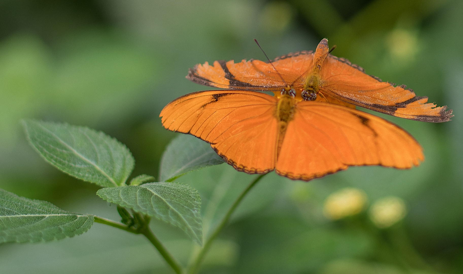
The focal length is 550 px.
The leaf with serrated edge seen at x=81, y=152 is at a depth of 172 millimeters.
